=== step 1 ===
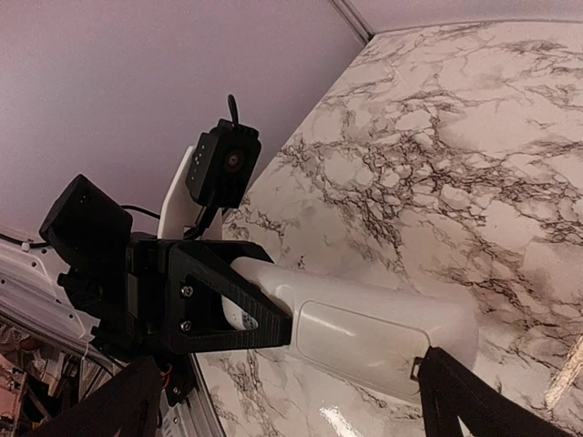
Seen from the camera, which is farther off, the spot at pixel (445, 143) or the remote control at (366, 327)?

the spot at pixel (445, 143)

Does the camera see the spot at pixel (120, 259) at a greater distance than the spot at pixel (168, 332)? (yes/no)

yes

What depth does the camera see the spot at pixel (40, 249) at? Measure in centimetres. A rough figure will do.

26 cm

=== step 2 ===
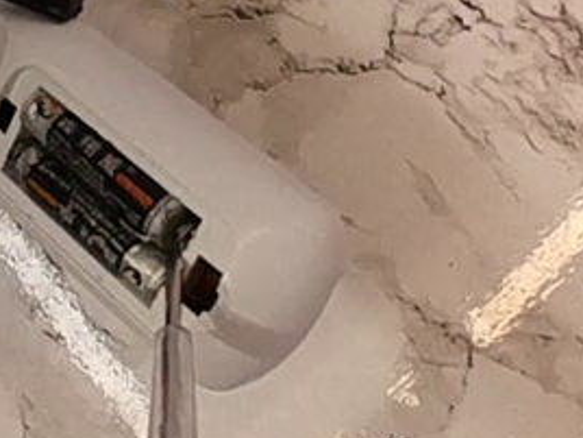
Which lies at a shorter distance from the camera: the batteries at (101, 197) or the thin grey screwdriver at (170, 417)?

the thin grey screwdriver

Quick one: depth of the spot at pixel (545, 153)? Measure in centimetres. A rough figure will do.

22 cm

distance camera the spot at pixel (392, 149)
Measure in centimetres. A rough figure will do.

22 cm

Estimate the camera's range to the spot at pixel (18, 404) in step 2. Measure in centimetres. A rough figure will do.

23 cm

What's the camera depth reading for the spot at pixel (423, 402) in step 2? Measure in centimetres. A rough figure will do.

21 cm

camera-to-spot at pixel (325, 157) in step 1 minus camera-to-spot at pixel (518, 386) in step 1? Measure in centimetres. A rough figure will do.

32 cm

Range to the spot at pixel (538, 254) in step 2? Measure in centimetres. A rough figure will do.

21 cm

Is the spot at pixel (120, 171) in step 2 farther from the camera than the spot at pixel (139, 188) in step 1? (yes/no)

no

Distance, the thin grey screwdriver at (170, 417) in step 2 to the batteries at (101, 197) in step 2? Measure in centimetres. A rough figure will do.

5 cm

